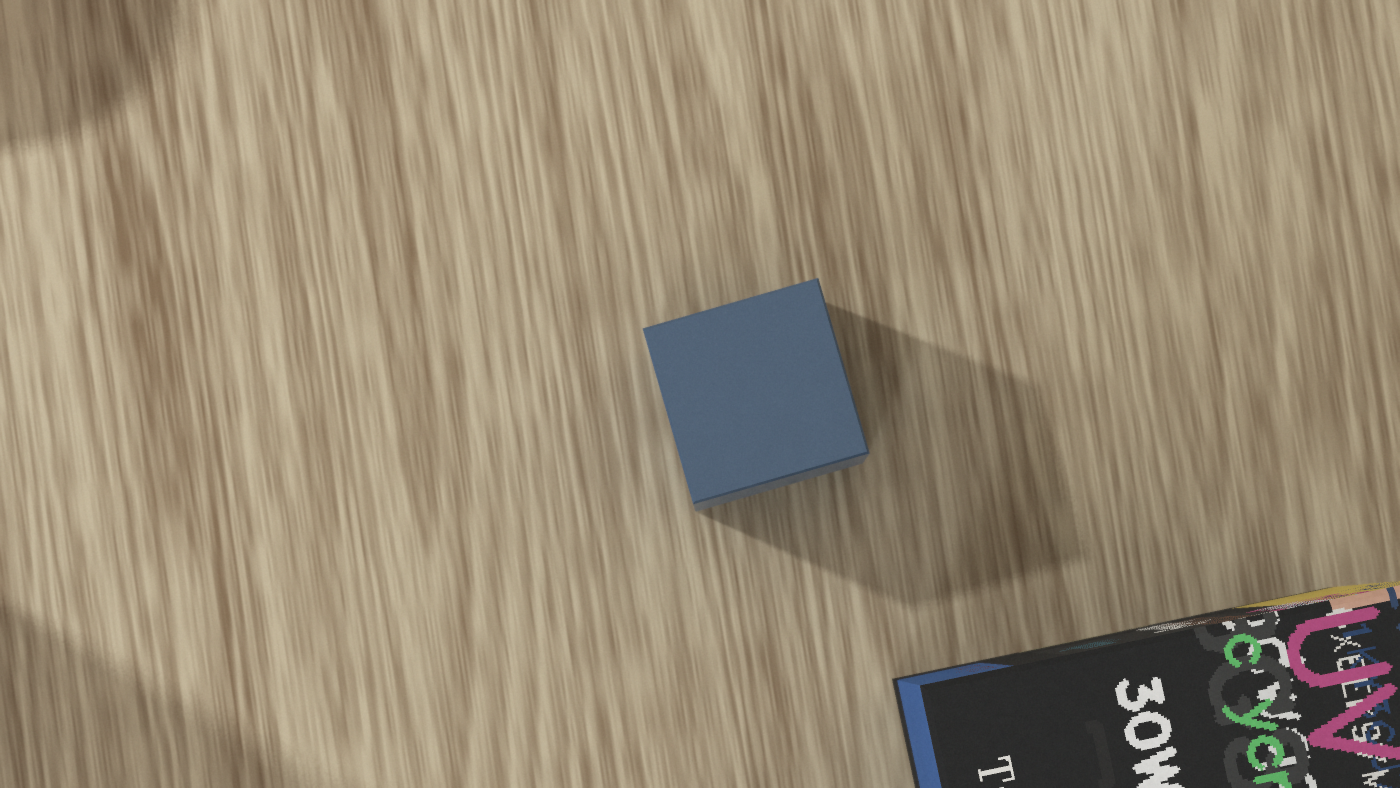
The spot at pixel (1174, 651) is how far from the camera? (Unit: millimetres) 396 mm.
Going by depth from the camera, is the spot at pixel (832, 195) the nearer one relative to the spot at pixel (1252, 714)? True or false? False.
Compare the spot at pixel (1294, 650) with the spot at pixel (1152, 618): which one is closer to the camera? The spot at pixel (1294, 650).
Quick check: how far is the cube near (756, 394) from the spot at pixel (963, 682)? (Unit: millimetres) 68 mm.
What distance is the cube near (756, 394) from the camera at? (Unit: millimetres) 448 mm.
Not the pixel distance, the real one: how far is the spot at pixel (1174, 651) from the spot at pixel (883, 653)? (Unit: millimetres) 82 mm.
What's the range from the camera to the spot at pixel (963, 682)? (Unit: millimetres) 396 mm.
